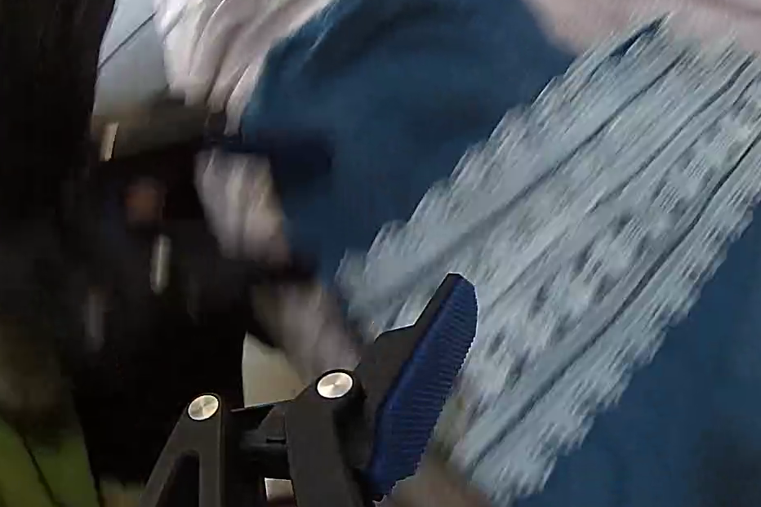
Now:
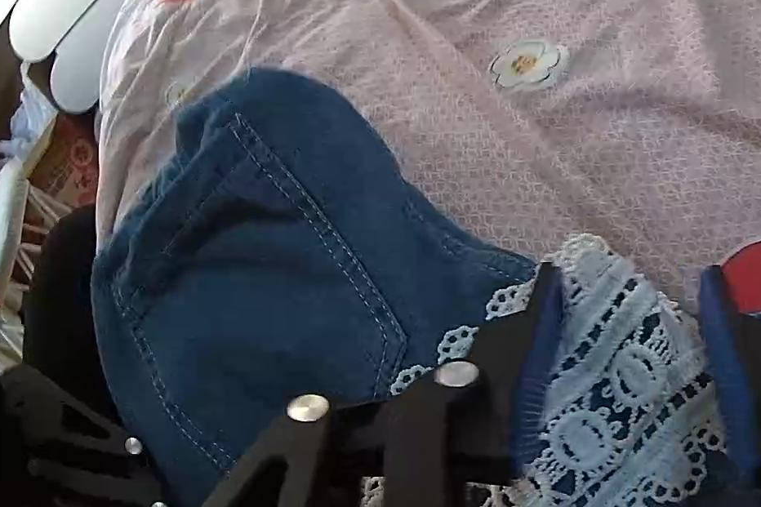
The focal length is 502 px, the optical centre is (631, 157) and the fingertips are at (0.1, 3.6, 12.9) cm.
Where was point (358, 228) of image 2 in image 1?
[507, 28]
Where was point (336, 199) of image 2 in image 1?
[492, 13]
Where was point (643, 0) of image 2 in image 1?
out of view
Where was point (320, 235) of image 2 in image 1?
[478, 34]
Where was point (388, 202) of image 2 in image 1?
[524, 20]
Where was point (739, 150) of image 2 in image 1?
[729, 15]
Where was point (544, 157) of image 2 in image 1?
[610, 16]
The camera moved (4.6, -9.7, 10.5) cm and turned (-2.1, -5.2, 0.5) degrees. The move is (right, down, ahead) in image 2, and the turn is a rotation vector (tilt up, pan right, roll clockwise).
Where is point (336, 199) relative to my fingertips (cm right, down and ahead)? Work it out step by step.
Same point in image 1: (492, 13)
Lens distortion: too large to triangulate
Estimated depth: about 14.0 cm
Right of the camera: about -9.4 cm
Down from the camera: about 1.4 cm
From the fingertips = (right, down, depth) - fingertips = (-9.4, 1.4, 14.0) - (0.1, 3.6, 12.9) = (-9.5, -2.2, 1.1) cm
Would closing now pinch that exact spot? no
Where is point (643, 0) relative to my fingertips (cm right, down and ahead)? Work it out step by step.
Same point in image 1: out of view, so can't triangulate
Estimated depth: about 23.4 cm
Right of the camera: about 0.6 cm
Down from the camera: about -7.6 cm
From the fingertips = (right, down, depth) - fingertips = (0.6, -7.6, 23.4) - (0.1, 3.6, 12.9) = (0.5, -11.2, 10.5) cm
Would closing now pinch that exact spot? no
